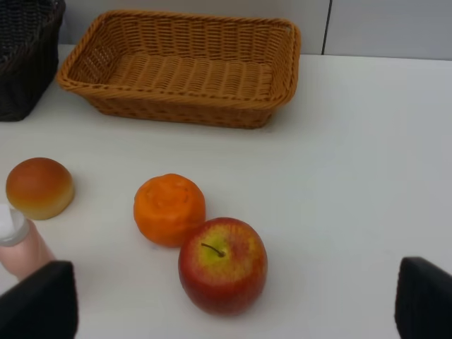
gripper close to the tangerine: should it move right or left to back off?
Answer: right
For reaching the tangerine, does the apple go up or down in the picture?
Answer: up
